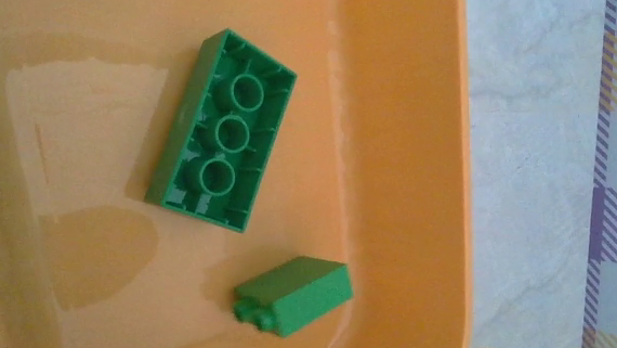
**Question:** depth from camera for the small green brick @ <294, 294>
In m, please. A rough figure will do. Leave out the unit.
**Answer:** 0.16

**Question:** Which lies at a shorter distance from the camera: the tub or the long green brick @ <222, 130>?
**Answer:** long green brick

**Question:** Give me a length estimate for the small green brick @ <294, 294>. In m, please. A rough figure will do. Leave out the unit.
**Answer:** 0.05

